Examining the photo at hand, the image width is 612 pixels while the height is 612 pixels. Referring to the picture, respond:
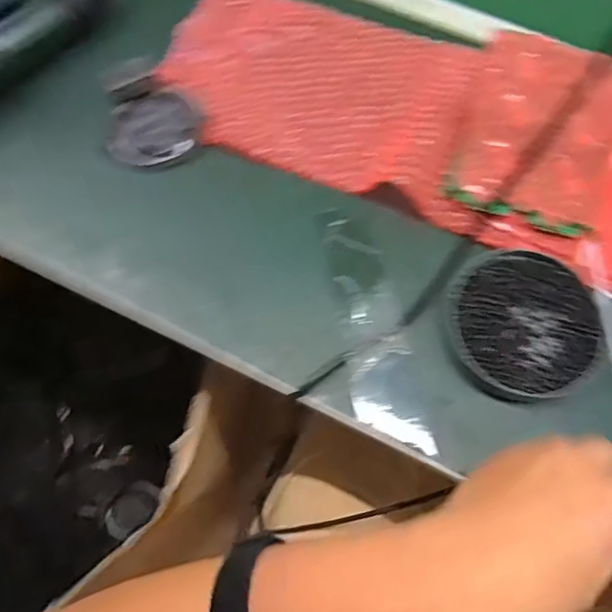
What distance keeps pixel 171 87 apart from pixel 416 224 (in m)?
0.253

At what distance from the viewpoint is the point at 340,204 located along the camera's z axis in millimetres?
428

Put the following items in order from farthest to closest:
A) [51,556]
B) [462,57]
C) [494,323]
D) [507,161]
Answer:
[51,556] → [462,57] → [507,161] → [494,323]

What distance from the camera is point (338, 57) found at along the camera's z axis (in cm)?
49.5

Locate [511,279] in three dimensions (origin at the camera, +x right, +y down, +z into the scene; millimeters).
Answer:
(160, -21, 381)

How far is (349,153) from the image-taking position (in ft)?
1.446

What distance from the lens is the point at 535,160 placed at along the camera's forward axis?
1.339 feet

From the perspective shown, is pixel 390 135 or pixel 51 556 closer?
pixel 390 135

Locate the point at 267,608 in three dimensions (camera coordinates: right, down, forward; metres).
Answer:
(-0.017, 0.145, 0.258)

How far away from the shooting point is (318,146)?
0.448 m

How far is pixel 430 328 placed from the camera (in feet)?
1.224

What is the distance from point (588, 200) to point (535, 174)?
0.160 ft

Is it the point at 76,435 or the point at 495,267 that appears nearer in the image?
the point at 495,267

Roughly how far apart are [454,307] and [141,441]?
0.720 meters

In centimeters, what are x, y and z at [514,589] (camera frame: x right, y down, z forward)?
(9.9, 13.3, 23.7)

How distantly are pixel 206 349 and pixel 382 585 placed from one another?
0.205 metres

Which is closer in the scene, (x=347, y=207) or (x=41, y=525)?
(x=347, y=207)

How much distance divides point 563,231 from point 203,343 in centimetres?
29.3

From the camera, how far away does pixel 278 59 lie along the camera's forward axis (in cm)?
49.5

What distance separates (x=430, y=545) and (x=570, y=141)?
34.7cm

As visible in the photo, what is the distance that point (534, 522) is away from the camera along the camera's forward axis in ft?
0.793

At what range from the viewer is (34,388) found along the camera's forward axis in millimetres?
916

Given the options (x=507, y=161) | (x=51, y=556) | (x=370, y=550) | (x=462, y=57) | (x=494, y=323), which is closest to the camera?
(x=370, y=550)
